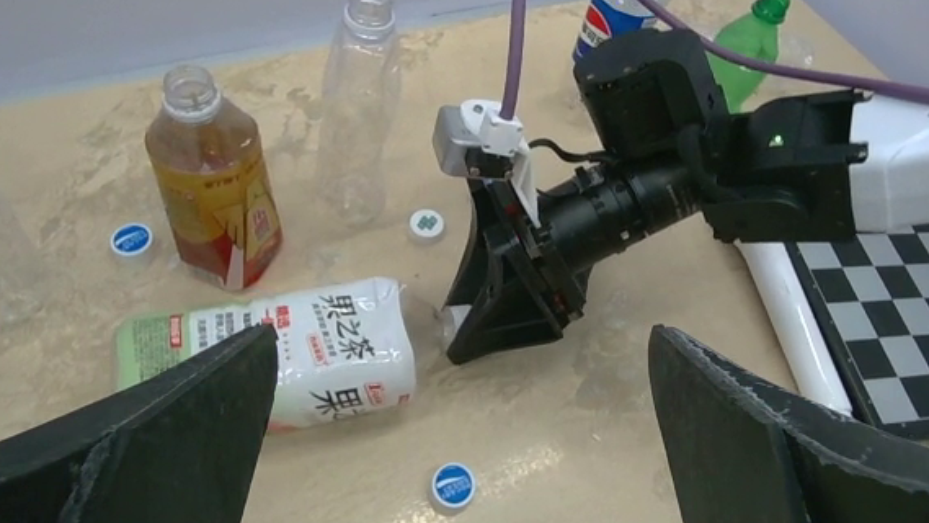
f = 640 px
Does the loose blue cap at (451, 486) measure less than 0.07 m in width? yes
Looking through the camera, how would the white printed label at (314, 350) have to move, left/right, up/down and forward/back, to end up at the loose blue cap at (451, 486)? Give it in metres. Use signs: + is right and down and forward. [+0.082, +0.094, +0.027]
